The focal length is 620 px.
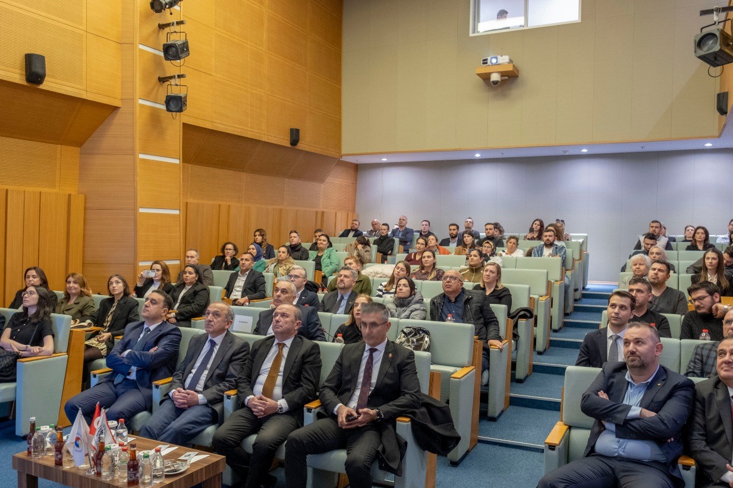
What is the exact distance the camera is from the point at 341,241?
34.7 ft

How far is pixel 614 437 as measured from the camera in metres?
2.77

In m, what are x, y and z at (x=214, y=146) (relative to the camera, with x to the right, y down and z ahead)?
(-2.20, -1.42, 8.99)

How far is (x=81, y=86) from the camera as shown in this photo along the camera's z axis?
6780mm

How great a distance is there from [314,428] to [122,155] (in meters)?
5.36

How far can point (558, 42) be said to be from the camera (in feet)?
34.0

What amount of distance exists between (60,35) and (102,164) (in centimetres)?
149

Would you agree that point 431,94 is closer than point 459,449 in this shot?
No

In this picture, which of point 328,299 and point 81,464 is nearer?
point 81,464

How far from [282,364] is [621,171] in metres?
9.63

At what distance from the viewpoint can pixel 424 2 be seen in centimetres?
1124

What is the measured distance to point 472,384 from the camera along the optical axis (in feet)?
12.9

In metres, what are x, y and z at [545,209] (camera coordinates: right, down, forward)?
(3.39, -0.65, 11.99)

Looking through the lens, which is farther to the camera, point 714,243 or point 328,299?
point 714,243

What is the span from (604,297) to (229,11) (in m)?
6.55

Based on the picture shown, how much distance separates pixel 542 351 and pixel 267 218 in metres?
5.57

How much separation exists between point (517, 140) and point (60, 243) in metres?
7.24

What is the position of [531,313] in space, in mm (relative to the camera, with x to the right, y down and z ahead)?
(1387, 591, 5297)

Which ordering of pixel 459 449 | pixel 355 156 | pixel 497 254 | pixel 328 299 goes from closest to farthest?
pixel 459 449 → pixel 328 299 → pixel 497 254 → pixel 355 156

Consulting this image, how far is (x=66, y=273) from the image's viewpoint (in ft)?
23.6

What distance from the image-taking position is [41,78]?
6271mm

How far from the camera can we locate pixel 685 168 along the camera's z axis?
36.3ft

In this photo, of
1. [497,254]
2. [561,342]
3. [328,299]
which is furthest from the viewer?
[497,254]
